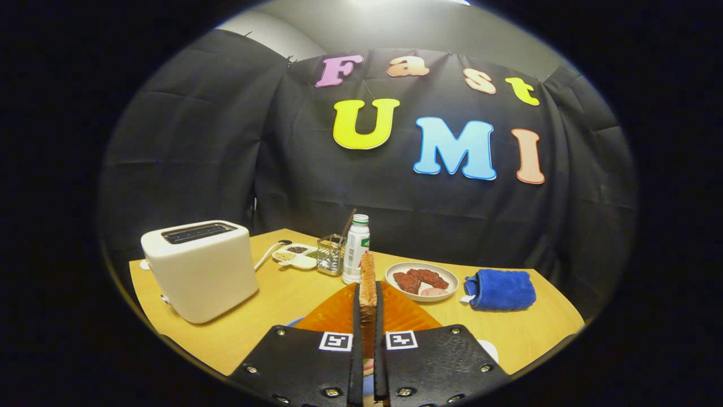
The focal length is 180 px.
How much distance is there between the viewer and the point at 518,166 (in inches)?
23.94

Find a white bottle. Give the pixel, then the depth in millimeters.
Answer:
[356, 248], 415 millimeters

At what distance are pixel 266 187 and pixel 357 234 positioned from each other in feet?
2.57

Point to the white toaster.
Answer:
(200, 268)

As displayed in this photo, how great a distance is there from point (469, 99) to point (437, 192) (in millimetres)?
592

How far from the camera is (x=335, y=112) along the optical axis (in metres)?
0.83

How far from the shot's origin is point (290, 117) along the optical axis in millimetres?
883

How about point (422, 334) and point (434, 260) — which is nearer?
point (422, 334)

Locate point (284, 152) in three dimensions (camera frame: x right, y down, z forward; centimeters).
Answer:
(-44.8, -36.3, 89.0)

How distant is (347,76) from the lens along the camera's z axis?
808 mm

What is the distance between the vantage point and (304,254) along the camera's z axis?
523 mm

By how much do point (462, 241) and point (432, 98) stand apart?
776 millimetres

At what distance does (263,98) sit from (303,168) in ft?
2.16

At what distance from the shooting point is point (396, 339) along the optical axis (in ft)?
0.20

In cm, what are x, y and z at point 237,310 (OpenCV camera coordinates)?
(-24.8, 21.8, 23.5)

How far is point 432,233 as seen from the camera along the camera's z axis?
736 mm

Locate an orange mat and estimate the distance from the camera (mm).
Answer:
[404, 314], 91 mm

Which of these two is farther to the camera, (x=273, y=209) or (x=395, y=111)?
(x=273, y=209)

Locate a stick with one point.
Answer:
(349, 223)

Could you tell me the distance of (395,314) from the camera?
9.1cm

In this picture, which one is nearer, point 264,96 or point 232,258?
point 232,258

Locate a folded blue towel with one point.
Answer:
(500, 289)
